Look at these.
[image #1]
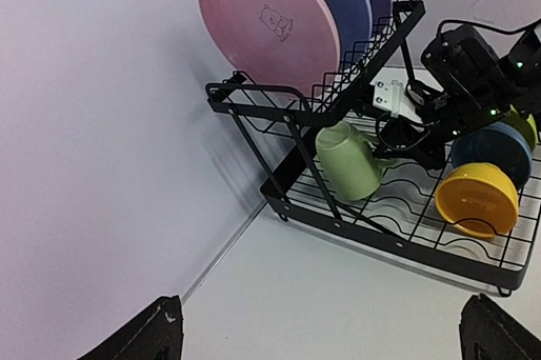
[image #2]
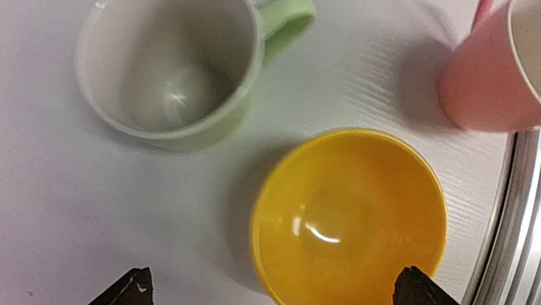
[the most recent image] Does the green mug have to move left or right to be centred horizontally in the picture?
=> right
